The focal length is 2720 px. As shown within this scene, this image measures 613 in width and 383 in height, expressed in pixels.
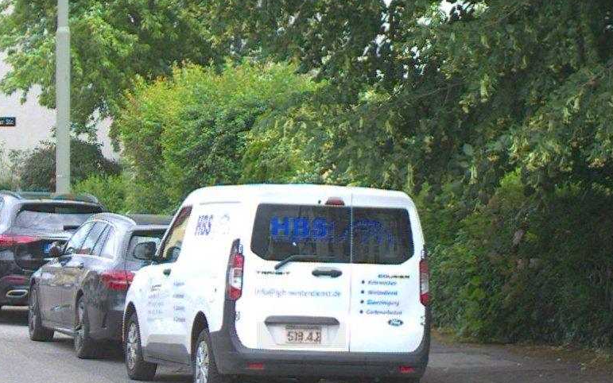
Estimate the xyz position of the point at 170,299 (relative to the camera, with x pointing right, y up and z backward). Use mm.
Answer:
(-1189, -947, -23908)

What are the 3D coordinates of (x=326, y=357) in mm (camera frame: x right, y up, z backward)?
(155, -1293, -21309)

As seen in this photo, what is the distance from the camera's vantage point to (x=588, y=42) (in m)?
21.8

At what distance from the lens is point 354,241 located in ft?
70.1

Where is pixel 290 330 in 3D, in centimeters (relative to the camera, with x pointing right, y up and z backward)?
(-12, -107, -2117)

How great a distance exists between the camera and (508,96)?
21.3 metres

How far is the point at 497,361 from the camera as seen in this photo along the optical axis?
26160mm

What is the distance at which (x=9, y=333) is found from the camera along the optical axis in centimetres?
3175

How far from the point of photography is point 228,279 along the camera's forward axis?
21.9 metres

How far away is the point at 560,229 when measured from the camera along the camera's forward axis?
88.7 feet

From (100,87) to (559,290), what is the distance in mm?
29689

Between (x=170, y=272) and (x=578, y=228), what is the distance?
4520mm

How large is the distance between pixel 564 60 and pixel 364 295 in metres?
2.49

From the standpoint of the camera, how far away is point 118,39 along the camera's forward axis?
56021 millimetres

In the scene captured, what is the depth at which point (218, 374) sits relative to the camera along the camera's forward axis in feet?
72.3
